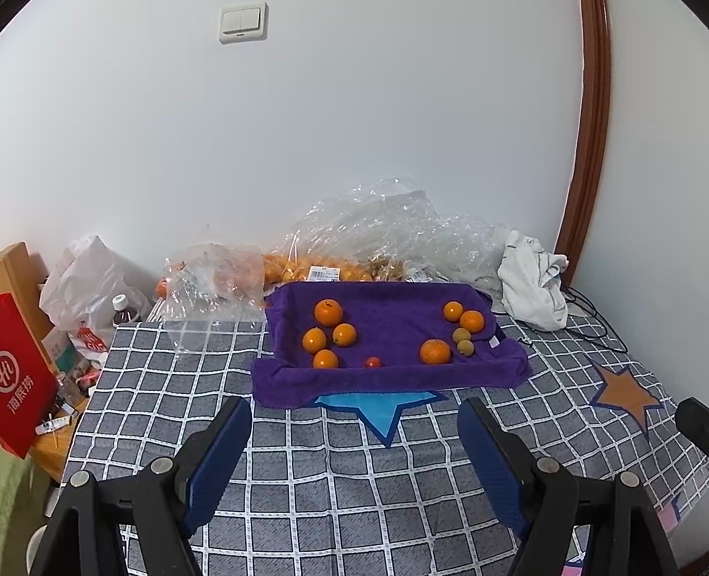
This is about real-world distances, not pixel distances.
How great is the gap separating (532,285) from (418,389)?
11.97 inches

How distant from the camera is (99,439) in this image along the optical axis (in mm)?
252

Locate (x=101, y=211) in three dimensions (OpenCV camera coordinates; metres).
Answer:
(-0.569, -0.189, 0.530)

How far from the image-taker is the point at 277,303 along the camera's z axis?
0.483 meters

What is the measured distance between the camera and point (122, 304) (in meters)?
0.457

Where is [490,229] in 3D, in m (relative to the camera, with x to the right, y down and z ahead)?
(0.283, -0.128, 0.614)

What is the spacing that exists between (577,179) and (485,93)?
1.094ft

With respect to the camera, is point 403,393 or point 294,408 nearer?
point 294,408

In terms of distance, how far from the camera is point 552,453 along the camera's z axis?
286 mm

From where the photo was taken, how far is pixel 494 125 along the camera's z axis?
579 millimetres

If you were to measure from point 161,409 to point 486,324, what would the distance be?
1.592ft

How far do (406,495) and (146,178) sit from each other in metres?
0.702

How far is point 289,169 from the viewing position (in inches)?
22.76

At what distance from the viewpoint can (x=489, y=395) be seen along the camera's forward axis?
0.375 metres

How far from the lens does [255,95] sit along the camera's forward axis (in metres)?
0.495

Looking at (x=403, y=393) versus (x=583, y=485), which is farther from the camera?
(x=403, y=393)

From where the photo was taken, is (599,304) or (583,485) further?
(599,304)
